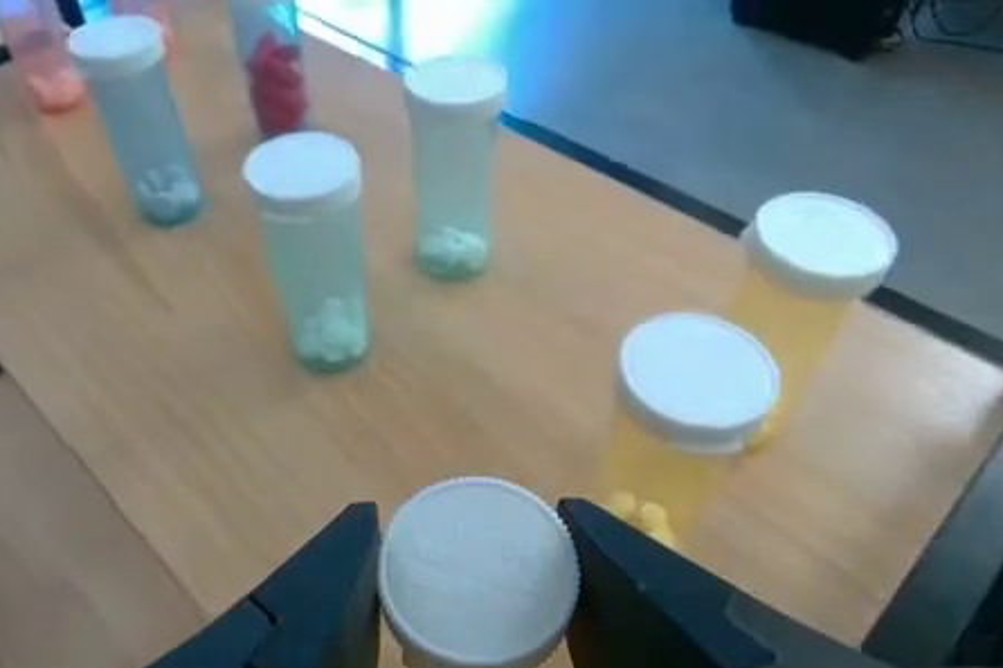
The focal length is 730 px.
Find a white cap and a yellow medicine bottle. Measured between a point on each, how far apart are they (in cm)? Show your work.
White cap: at (475, 554), depth ≈ 9.3 cm
Yellow medicine bottle: at (696, 367), depth ≈ 12.6 cm
Difference in the image plane ≈ 4.8 cm
Depth difference = 12.6 - 9.3 = 3.3 cm
Distance = sqrt(difference in the image plane^2 + depth difference^2) = sqrt(4.8^2 + 3.3^2) = 5.8 cm
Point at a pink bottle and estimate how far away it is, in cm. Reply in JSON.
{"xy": [41, 43], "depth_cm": 29.1}
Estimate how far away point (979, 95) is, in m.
2.05
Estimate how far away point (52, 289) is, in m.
0.24
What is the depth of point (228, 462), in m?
0.19
